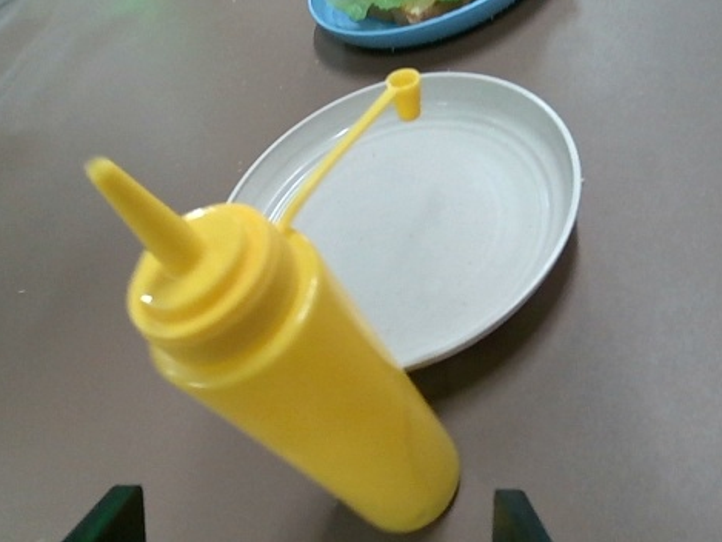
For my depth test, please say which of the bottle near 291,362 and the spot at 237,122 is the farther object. The spot at 237,122 lies farther out.
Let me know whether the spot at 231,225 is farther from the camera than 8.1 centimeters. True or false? true
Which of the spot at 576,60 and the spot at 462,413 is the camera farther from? Farther: the spot at 576,60
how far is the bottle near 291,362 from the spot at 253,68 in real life roughly 41.3 centimeters
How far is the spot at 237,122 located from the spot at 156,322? 35.3 centimeters or so.
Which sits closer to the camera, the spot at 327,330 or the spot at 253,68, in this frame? That would be the spot at 327,330.
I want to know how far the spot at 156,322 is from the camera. Somewhere near 12.5 centimeters.
